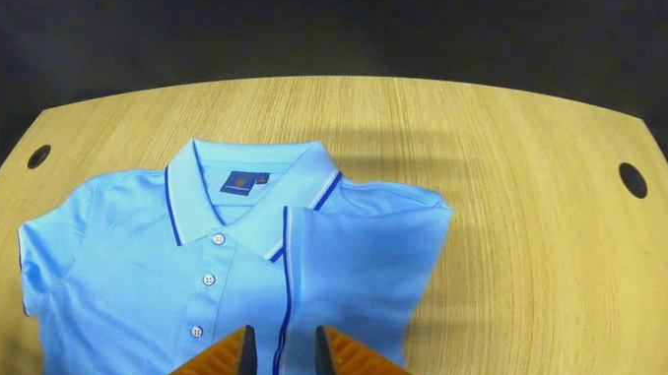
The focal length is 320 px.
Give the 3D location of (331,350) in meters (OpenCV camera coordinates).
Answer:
(0.002, 0.076, 0.115)

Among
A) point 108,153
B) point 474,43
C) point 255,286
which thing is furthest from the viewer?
point 108,153

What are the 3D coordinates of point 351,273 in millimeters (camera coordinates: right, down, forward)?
(13, 67, 212)

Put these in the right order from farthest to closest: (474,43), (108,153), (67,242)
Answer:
1. (108,153)
2. (474,43)
3. (67,242)

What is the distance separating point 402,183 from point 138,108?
14.47 inches

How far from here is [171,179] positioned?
27.2 cm

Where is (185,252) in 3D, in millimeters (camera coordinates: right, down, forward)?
(-120, 61, 231)

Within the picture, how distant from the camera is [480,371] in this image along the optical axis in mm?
168

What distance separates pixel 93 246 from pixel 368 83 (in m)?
0.364

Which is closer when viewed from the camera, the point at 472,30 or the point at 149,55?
the point at 472,30

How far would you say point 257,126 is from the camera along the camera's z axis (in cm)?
32.4

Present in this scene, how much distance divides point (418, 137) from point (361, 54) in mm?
127

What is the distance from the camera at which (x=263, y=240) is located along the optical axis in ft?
0.757

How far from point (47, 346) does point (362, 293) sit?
0.964 feet

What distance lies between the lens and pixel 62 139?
34.7 centimetres

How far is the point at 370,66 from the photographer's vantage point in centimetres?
34.6

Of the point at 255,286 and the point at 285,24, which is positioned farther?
the point at 285,24

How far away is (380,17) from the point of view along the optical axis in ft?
0.896

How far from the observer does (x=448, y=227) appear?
9.41 inches

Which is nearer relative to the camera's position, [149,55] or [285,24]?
[285,24]

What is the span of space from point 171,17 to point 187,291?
0.325 m

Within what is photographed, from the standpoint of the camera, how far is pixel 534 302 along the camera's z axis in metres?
0.194

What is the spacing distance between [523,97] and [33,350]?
640mm
